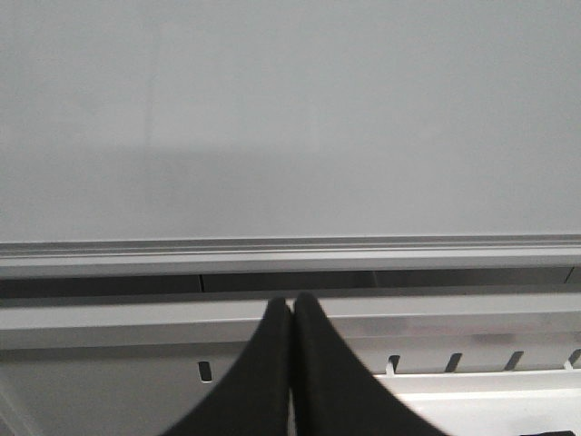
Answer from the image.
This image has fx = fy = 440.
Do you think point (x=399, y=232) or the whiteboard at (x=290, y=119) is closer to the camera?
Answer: whiteboard at (x=290, y=119)
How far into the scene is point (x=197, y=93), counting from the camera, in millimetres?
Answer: 179
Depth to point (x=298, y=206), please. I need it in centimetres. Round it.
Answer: 22
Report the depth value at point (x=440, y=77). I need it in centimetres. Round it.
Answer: 18
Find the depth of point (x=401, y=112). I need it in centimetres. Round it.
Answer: 19
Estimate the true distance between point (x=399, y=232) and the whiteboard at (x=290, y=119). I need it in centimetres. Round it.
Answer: 8
